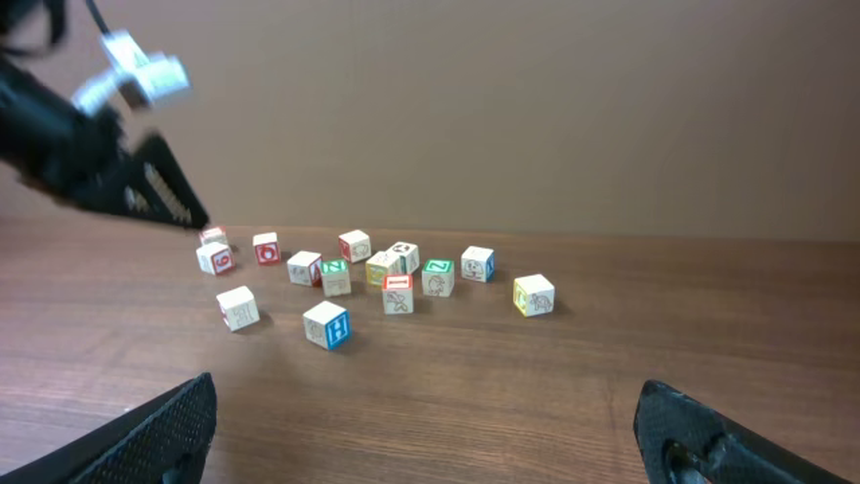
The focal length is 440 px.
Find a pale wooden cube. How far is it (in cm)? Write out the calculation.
Pixel: (237, 303)
Edge pixels: (232, 289), (244, 325)
Apparent size = √((244 - 232)² + (325 - 289)²) = 38 px
Actual size ≈ 3.9 cm
Distance from the camera = focal length × actual size / apparent size = 440 × 3.9 / 38 = 45.2 cm
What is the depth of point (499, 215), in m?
0.624
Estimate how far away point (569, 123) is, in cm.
55.0
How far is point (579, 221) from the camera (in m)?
0.606
